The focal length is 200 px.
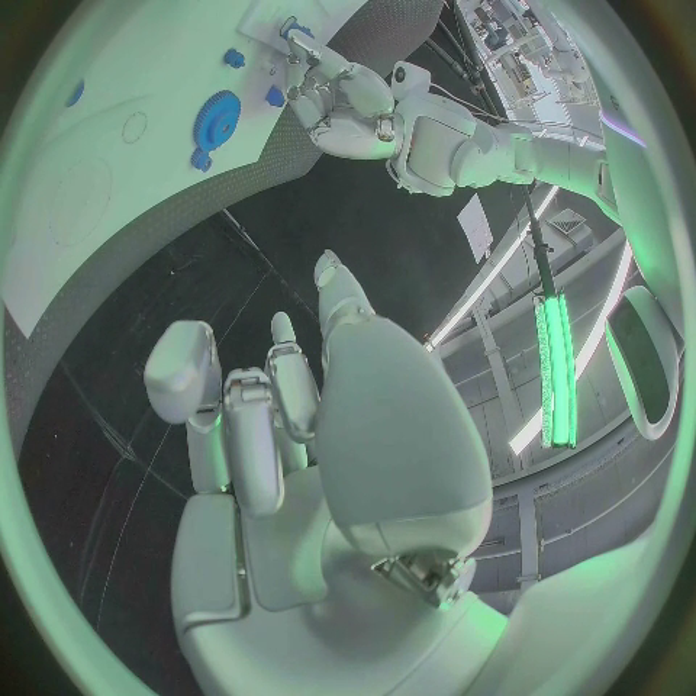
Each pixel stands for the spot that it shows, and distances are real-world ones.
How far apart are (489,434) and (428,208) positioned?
2403 mm

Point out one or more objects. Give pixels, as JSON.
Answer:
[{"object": "blue gear", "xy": [218, 121]}]

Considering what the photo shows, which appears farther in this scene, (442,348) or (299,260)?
(442,348)

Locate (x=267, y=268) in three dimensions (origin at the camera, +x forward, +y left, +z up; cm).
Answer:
(87.7, 36.3, 30.1)

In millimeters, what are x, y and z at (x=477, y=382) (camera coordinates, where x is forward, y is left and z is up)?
(2387, -1924, -405)

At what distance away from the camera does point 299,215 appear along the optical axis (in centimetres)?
84.4

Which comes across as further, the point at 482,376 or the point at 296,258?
the point at 482,376

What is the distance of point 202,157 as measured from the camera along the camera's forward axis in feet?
0.48

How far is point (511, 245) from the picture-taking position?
180.4 centimetres

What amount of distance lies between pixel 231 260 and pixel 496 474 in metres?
3.01

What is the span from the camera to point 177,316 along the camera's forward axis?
1.777 feet

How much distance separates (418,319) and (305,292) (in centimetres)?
69.0

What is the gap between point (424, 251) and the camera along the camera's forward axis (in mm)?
993

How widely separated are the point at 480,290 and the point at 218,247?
8.782 feet

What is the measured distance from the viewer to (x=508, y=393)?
167.5 centimetres

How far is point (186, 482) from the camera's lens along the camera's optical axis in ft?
1.52

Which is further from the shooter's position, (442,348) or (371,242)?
(442,348)

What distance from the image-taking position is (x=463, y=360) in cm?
261.5
